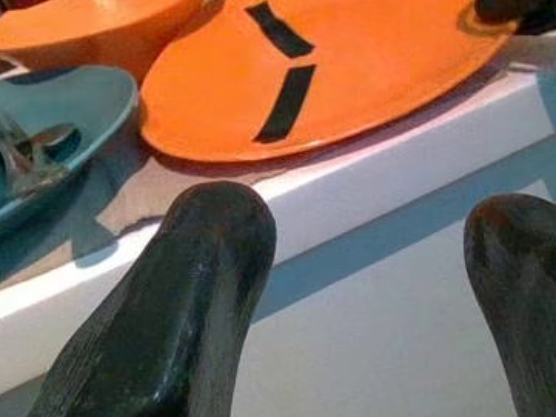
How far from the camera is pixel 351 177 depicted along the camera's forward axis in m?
0.287

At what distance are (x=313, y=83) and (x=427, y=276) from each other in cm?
12.7

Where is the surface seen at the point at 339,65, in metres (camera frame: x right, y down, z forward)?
(0.036, -0.084, 0.366)

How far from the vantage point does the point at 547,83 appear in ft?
1.002

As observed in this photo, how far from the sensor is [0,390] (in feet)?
0.887

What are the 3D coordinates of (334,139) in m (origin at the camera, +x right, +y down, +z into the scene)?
(0.026, -0.032, 0.286)

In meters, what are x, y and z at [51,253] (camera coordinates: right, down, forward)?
(-0.098, 0.019, 0.282)

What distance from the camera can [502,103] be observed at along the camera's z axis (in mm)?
300

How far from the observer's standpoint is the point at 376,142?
0.292m

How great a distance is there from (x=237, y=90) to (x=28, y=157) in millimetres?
122

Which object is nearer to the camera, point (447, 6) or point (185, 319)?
point (185, 319)

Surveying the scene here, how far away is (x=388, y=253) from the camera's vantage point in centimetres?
33.7

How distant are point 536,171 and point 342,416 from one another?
18.4cm

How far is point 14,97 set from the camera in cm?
41.8

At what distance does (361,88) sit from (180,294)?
27.7 cm

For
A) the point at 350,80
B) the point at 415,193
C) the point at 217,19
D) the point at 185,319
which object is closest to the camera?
the point at 185,319

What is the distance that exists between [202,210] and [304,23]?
36.4 cm

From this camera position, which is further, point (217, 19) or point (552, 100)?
point (217, 19)

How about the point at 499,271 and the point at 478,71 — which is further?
the point at 478,71

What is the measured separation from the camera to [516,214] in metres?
0.093

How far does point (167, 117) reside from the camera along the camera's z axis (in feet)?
1.168

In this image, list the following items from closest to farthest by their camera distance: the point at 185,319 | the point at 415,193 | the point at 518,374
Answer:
1. the point at 185,319
2. the point at 518,374
3. the point at 415,193
